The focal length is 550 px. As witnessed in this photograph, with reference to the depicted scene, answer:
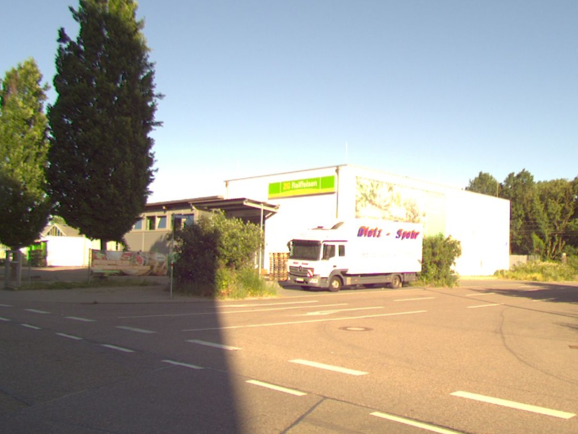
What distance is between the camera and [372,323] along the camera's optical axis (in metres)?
15.2

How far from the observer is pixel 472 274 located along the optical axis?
50.3 m

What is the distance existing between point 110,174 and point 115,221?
7.09ft

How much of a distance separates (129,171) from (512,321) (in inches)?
755

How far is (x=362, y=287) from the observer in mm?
27741

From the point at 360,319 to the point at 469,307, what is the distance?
7627 millimetres

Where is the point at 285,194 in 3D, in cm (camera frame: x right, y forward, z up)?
(-15, 4351, 172)

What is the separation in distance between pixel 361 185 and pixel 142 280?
58.0ft

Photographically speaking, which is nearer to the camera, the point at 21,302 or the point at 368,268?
the point at 21,302

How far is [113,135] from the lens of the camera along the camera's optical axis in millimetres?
27148

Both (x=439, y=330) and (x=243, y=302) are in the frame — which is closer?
(x=439, y=330)

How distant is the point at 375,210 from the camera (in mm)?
40949

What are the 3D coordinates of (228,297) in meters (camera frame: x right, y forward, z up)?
(-2.31, 22.07, -3.10)

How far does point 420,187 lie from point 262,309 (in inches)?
1100

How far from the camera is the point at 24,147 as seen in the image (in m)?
39.5

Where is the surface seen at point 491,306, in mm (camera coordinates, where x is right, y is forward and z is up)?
(8680, 22650, -3715)

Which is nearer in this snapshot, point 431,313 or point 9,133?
point 431,313

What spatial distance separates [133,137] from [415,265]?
639 inches

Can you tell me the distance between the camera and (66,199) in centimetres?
2710

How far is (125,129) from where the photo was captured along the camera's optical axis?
27522 millimetres

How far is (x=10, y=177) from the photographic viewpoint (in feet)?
120

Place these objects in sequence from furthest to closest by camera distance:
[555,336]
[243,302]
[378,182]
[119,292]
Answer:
1. [378,182]
2. [119,292]
3. [243,302]
4. [555,336]

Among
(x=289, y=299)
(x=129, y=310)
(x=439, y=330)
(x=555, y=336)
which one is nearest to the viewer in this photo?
(x=555, y=336)
